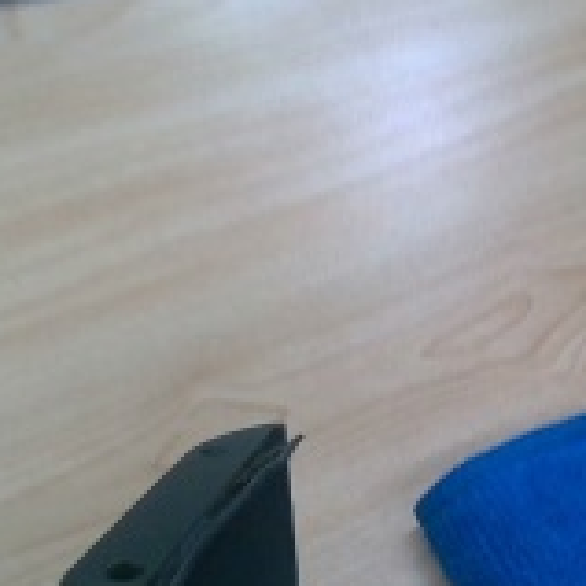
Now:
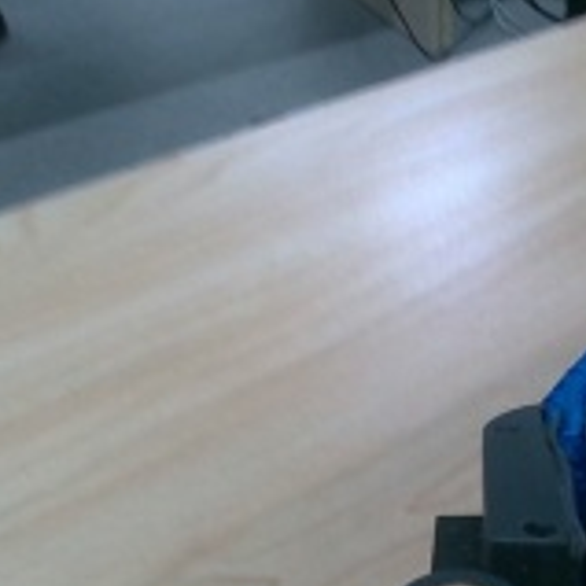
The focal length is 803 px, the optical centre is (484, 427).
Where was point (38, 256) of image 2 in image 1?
[25, 60]
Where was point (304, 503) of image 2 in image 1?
[315, 337]
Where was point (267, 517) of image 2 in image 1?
[276, 348]
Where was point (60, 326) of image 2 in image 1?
[51, 135]
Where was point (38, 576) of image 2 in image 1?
[29, 385]
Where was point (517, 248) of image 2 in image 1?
[541, 112]
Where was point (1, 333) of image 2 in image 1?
out of view
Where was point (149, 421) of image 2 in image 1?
[149, 242]
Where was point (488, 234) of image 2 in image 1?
[511, 94]
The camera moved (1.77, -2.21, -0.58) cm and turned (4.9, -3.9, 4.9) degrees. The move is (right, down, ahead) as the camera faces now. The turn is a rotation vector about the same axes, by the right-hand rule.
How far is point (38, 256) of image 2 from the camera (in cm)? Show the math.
In image 1: (25, 60)
Lens distortion: small
Without the rotation = (25, 60) rotated by (-4.9, 3.9, -4.9) degrees = (83, 186)
Shift in y = 186 − 256 = -70 px
Pixels from centre = 186 − 427 = -241 px
Depth = (focal length × move down − pixels from centre × move ahead) / shift = (803 × (-2.21) − (-241) × (-0.58)) / (-70) = (-1774.63 − 139.78) / (-70) = -1914.41 / (-70) = 27.3 cm
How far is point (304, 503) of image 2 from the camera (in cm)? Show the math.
In image 1: (315, 337)
Lens distortion: small
Without the rotation = (315, 337) rotated by (-4.9, 3.9, -4.9) degrees = (368, 419)
Shift in y = 419 − 503 = -84 px
Pixels from centre = 419 − 427 = -8 px
Depth = (focal length × move down − pixels from centre × move ahead) / shift = (803 × (-2.21) − (-8) × (-0.58)) / (-84) = (-1774.63 − 4.64) / (-84) = -1779.27 / (-84) = 21.2 cm
